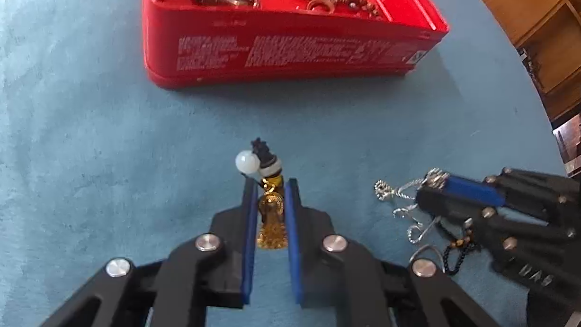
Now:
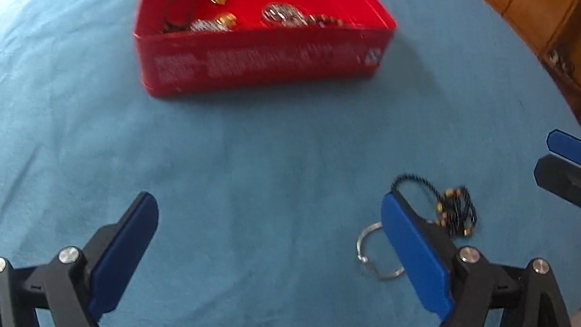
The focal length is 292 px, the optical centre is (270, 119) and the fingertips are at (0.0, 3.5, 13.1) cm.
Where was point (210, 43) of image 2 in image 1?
[262, 26]
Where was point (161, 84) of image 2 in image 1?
[177, 71]
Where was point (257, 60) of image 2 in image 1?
[309, 52]
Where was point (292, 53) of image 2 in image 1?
[349, 47]
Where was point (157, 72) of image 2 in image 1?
[177, 56]
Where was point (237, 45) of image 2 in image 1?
[293, 32]
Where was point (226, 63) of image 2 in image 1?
[273, 52]
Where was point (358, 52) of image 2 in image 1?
[408, 52]
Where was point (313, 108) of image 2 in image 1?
[358, 117]
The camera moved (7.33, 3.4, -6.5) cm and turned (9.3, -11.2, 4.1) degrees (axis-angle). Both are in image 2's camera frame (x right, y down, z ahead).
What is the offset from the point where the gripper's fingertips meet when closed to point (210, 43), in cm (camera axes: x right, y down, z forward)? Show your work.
Match in image 1: (262, 26)
Lens distortion: small
With the camera's turn undone = (262, 26) rotated by (-9.3, 11.2, -4.1) degrees = (314, 74)
Disparity in x = 314 − 210 = 104 px
Pixels from centre = 314 − 270 = 44 px
Depth = (focal length × move right − pixels from centre × move ahead) / disparity = (292 × 7.33 − 44 × (-6.5)) / 104 = (2140.36 − (-286)) / 104 = 2426.36 / 104 = 23.3 cm
Right of the camera ≈ -5.1 cm
Down from the camera ≈ -6.3 cm
Offset = (right, down, depth) − fingertips = (-5.1, -6.3, 23.3) − (0.0, 3.5, 13.1) = (-5.1, -9.8, 10.2) cm
Is that point where the fingertips would close? no
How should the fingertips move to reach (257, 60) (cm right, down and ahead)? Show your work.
Match in image 1: (309, 52)
Lens distortion: small
With the camera's turn undone = (309, 52) rotated by (-9.3, 11.2, -4.1) degrees = (364, 94)
Disparity in x = 364 − 257 = 107 px
Pixels from centre = 364 − 270 = 94 px
Depth = (focal length × move right − pixels from centre × move ahead) / disparity = (292 × 7.33 − 94 × (-6.5)) / 107 = (2140.36 − (-611)) / 107 = 2751.36 / 107 = 25.7 cm
Right of the camera = (x − centre x) × depth / focal length = (257 − 270) × 25.7 / 292 = -1.1 cm
Down from the camera = (y − centre y) × depth / focal length = (60 − 119) × 25.7 / 292 = -5.2 cm
Offset = (right, down, depth) − fingertips = (-1.1, -5.2, 25.7) − (0.0, 3.5, 13.1) = (-1.1, -8.7, 12.6) cm
Is that point where the fingertips would close? no
